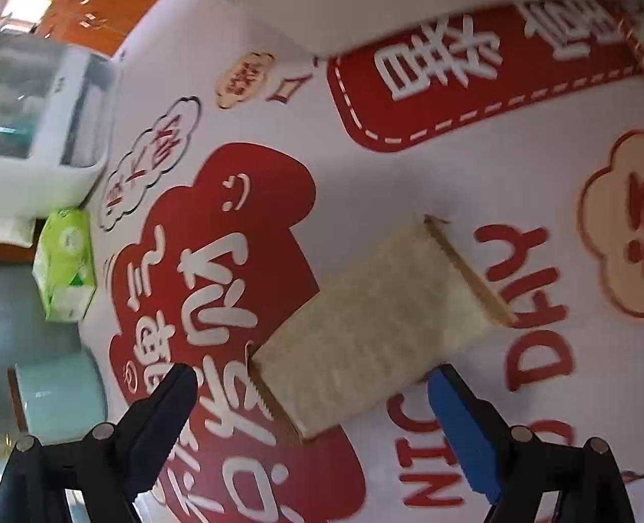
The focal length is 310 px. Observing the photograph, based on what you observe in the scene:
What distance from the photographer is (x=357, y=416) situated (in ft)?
0.435

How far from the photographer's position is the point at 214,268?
7.35 inches

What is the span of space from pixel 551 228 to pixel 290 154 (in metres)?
0.132

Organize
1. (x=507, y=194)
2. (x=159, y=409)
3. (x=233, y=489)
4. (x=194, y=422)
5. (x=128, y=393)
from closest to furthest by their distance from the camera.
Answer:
1. (x=159, y=409)
2. (x=507, y=194)
3. (x=233, y=489)
4. (x=194, y=422)
5. (x=128, y=393)

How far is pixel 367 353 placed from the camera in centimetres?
12.1

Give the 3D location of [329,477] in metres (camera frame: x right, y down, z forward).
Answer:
(0.005, 0.114, 0.136)

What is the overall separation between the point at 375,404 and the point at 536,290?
0.279 ft

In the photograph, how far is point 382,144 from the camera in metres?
0.136

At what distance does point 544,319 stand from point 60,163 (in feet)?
1.402

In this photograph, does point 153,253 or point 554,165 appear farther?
point 153,253

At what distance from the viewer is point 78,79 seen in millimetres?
254

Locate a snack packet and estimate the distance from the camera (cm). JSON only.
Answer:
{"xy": [377, 325], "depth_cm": 11.9}

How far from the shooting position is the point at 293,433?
0.488 feet

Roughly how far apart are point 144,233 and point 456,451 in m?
0.268

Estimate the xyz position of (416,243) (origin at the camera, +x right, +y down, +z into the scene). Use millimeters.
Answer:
(35, -7, 112)

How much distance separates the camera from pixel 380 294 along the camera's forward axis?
11.9 cm

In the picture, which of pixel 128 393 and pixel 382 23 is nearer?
pixel 382 23

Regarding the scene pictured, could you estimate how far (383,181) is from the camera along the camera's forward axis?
0.443 ft
